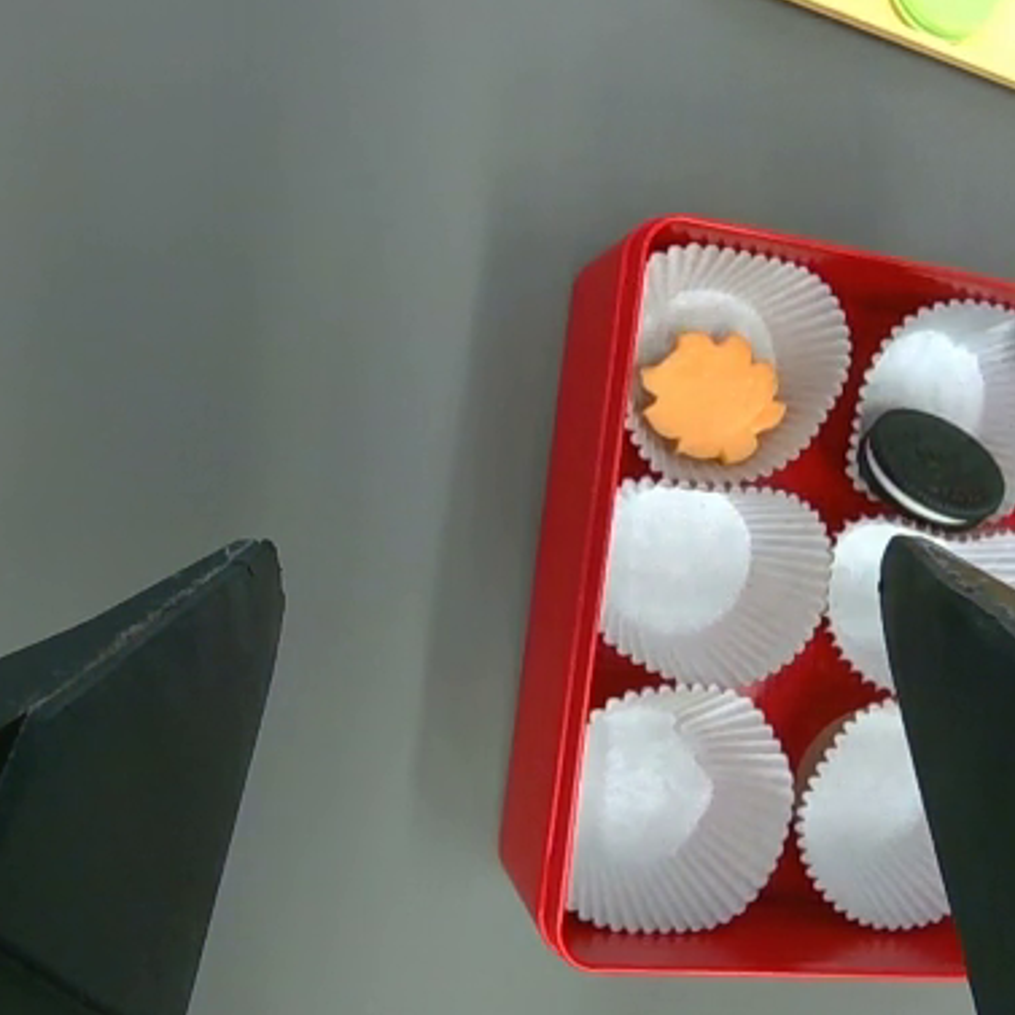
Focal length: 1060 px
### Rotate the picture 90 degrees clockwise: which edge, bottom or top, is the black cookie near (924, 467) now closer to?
Bottom.

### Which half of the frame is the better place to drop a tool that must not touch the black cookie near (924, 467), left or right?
Left.

